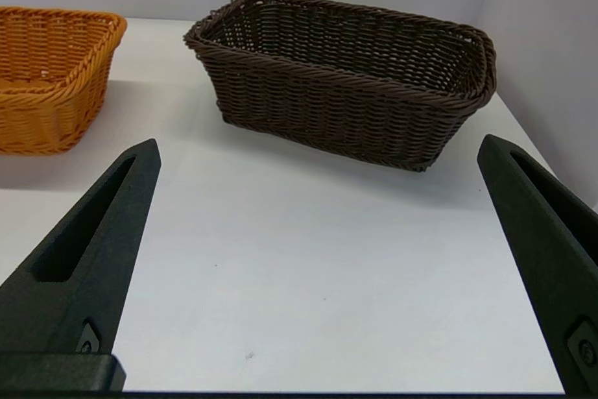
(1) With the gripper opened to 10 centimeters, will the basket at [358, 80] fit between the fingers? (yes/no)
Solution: no
